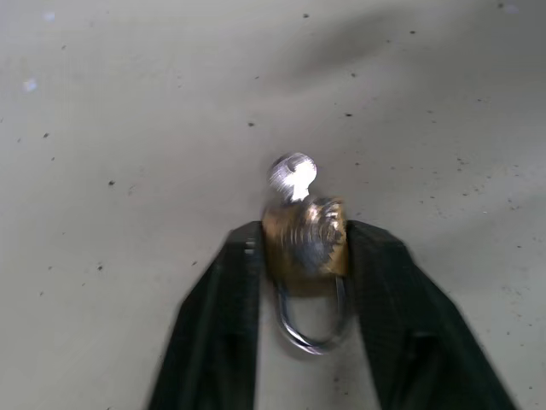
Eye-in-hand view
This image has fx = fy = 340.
Estimate the distance between the camera and the spot at (346,336). Measure in cm. Return JSON.
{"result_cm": 9.0}
Report the point-to-point distance between the spot at (178,89) and the spot at (301,23). Measure in cm. Return JSON.
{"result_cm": 5.2}
How much distance separates the camera from the spot at (178,89)? Measure in cm. Return JSON.
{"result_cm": 12.3}
Depth-wise, which is further back, the spot at (208,84) or the spot at (543,253)? Return JSON.
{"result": "spot at (208,84)"}
